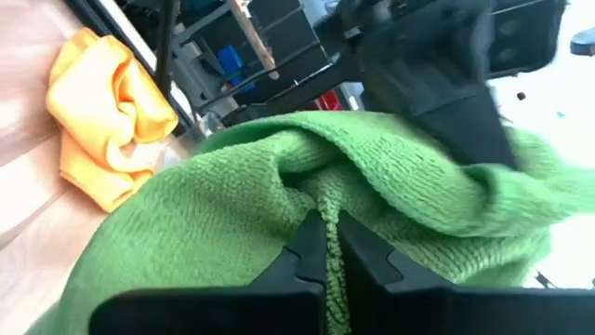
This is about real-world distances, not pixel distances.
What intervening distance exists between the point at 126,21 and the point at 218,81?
2484 millimetres

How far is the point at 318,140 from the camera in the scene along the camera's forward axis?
0.371 feet

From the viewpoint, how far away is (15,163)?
10.14 inches

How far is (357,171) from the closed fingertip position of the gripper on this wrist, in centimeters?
2.1

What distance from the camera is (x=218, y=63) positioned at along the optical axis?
9.519ft

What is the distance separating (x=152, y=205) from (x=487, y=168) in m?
0.123

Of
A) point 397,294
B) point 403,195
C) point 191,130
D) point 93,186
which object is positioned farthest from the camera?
point 191,130

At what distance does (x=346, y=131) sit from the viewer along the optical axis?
0.110m

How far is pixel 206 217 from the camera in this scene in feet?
0.352

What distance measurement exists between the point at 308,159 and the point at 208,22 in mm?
2529

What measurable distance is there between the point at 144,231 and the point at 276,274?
2.57 inches

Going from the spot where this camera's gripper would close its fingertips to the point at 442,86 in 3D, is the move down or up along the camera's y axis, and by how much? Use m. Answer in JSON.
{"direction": "up", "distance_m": 0.057}

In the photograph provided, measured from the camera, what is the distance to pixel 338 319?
0.081 metres

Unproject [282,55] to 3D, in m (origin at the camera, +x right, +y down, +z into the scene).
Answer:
(-0.196, -1.239, 3.271)

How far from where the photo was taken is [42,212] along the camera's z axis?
0.845 feet

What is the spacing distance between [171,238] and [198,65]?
3031 millimetres

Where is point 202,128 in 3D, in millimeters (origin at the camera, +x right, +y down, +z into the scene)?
(-192, -79, 589)

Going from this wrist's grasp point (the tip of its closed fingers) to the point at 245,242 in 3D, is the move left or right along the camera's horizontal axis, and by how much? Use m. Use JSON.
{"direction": "left", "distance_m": 0.030}

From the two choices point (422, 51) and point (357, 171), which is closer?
point (357, 171)

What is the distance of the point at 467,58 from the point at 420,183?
75mm

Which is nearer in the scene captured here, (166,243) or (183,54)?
(166,243)

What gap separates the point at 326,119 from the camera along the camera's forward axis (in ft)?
0.384

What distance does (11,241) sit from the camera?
226mm

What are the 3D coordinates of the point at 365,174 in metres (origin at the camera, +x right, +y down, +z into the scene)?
(0.022, 0.002, 0.103)

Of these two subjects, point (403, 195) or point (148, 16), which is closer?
point (403, 195)

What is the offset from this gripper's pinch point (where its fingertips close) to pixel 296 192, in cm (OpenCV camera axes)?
(-1.2, -1.0, 0.3)

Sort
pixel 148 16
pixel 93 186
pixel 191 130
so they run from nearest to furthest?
pixel 93 186 → pixel 191 130 → pixel 148 16
